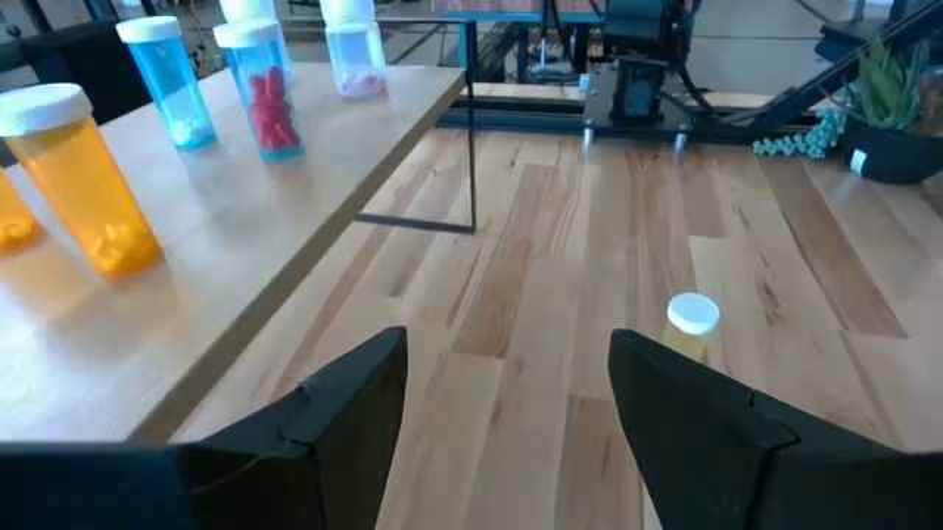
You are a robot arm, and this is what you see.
Reading the picture upward from its lower edge, which comes last, the yellowish pill bottle seen at [50, 133] or the blue bottle seen at [152, 36]?
the blue bottle
If an object at the centre and the yellowish pill bottle seen at [50, 133] were listed from right to left, would the yellowish pill bottle seen at [50, 133] be listed after or before the centre object?
after
Using top-left origin pixel coordinates, which of the blue bottle seen at [152, 36] or the yellowish pill bottle seen at [50, 133] has the minimum vertical coordinate?
the blue bottle
